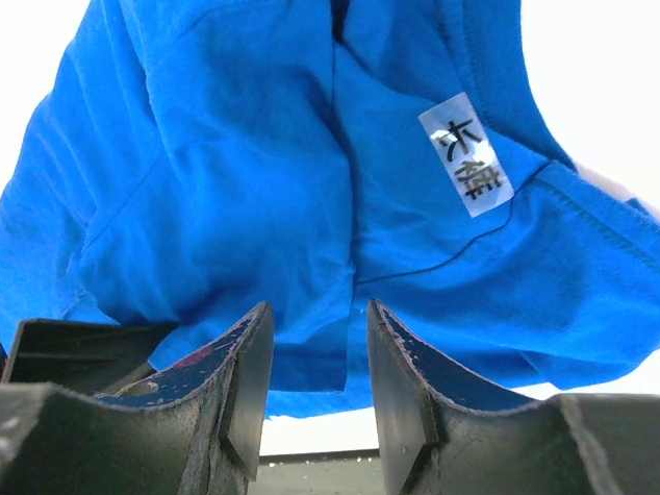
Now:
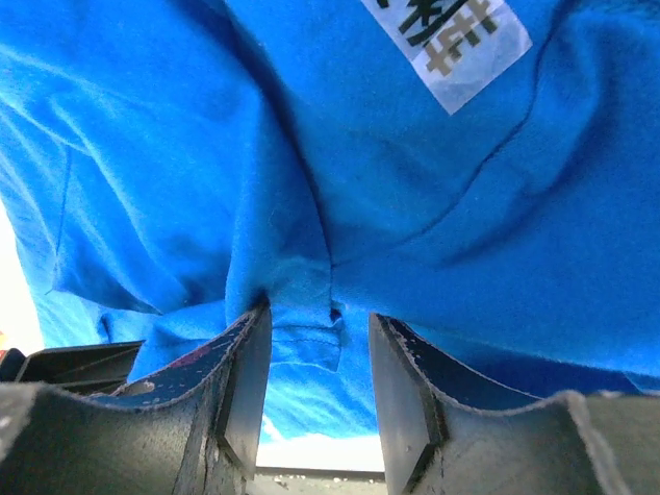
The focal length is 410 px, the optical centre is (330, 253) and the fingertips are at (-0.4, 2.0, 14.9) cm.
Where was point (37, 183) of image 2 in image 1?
[105, 186]
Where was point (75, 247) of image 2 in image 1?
[109, 244]
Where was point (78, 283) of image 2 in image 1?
[93, 275]
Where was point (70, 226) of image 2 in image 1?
[115, 226]
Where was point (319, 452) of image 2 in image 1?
[282, 436]
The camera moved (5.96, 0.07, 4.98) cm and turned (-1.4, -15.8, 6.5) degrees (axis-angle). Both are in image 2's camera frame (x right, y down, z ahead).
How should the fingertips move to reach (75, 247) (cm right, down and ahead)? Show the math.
Match in image 1: (109, 244)
Lens distortion: small
Corrected for the turn = (109, 244) rotated by (1.4, 15.8, -6.5) degrees = (239, 252)
Disparity in x = 239 - 75 = 164 px
Pixels from centre = 239 - 330 = -91 px
Depth = (focal length · move right - pixels from centre · move ahead) / disparity = (410 · 5.96 - (-91) · 4.98) / 164 = (2443.6 - (-453.18)) / 164 = 2896.78 / 164 = 17.7 cm
Right of the camera ≈ -11.2 cm
Down from the camera ≈ -0.3 cm
From the fingertips = (right, down, depth) - fingertips = (-11.2, -0.3, 17.7) - (-0.4, 2.0, 14.9) = (-10.8, -2.3, 2.8) cm
If I closed now, would that point be between the fingertips? no
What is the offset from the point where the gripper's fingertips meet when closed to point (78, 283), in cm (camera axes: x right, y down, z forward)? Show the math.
Match in image 1: (93, 275)
Lens distortion: small
Corrected for the turn = (93, 275) rotated by (1.4, 15.8, -6.5) degrees = (229, 281)
Disparity in x = 229 - 78 = 151 px
Pixels from centre = 229 - 330 = -101 px
Depth = (focal length · move right - pixels from centre · move ahead) / disparity = (410 · 5.96 - (-101) · 4.98) / 151 = (2443.6 - (-502.98)) / 151 = 2946.58 / 151 = 19.5 cm
Right of the camera ≈ -12.2 cm
Down from the camera ≈ 1.5 cm
From the fingertips = (right, down, depth) - fingertips = (-12.2, 1.5, 19.5) - (-0.4, 2.0, 14.9) = (-11.8, -0.5, 4.6) cm
If I closed now, would that point be between the fingertips? no
